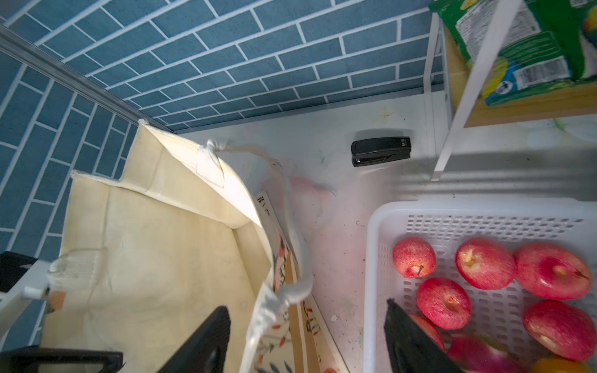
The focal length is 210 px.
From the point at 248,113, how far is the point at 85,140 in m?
0.42

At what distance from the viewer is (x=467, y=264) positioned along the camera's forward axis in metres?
0.27

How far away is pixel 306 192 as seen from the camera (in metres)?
0.45

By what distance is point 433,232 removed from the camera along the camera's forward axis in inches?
11.87

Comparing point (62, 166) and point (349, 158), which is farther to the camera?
point (62, 166)

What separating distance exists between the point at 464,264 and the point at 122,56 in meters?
0.73

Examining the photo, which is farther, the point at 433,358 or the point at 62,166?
the point at 62,166

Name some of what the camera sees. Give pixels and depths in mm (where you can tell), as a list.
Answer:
- shelf rack [465, 96]: 184 mm
- blurred strap handle [291, 225]

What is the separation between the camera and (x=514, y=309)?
11.05 inches

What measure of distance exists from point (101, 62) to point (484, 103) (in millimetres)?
719

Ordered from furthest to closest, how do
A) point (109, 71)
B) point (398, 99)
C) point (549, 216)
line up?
1. point (109, 71)
2. point (398, 99)
3. point (549, 216)

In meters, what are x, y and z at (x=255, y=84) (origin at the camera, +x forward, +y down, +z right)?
(0.489, -0.241, -0.111)

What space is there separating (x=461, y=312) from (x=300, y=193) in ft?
1.02

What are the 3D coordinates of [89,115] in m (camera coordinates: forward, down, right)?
(0.550, -0.194, -0.562)

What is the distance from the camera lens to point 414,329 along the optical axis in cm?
7.5

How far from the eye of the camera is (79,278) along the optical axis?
0.515 feet

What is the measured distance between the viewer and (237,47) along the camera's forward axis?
1.327 feet

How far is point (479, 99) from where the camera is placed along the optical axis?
0.21m
